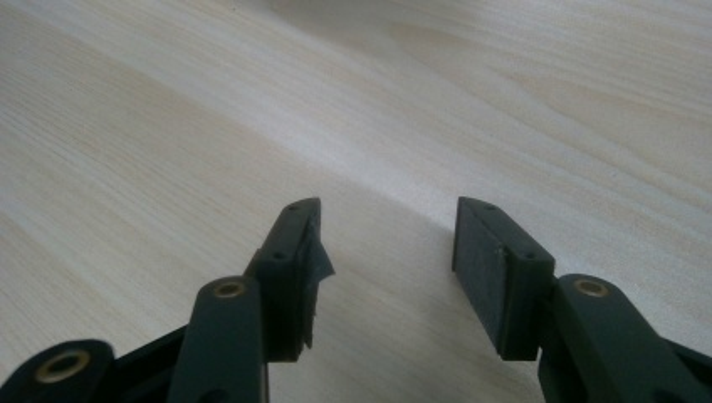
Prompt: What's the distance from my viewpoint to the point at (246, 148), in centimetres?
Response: Approximately 14.5 centimetres

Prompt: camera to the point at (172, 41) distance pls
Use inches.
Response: Approximately 6.6 inches

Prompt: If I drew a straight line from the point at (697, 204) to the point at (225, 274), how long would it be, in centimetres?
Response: Approximately 15.8 centimetres

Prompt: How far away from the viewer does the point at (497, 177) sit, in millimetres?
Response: Approximately 126 millimetres

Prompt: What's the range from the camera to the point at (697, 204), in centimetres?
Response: Approximately 11.3 centimetres

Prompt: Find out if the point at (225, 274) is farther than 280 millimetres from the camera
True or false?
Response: False

